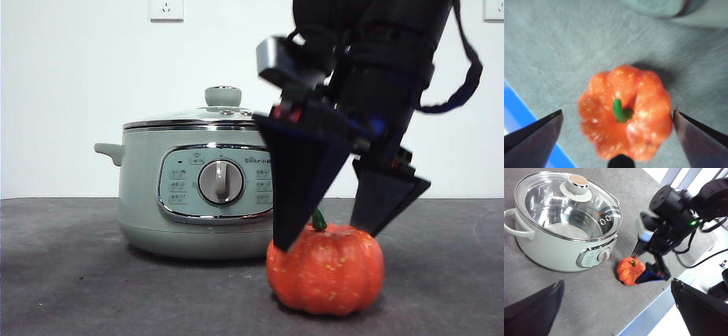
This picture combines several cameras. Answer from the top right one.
Query: I need to know which is nearer the camera, the green stem near [620, 111] or pixel [658, 74]. Reply in plain English.
Result: The green stem near [620, 111] is nearer.
Query: I need to know which is nearer the camera, pixel [702, 146] or pixel [606, 22]. Reply in plain English.
Result: Pixel [702, 146] is nearer.
Query: I need to know which is nearer the camera, pixel [661, 70] or pixel [535, 97]. Reply in plain English.
Result: Pixel [661, 70] is nearer.
Query: what depth is pixel [651, 36] at
(in cm) Reply in plain English.
Result: Maybe 16.0 cm.
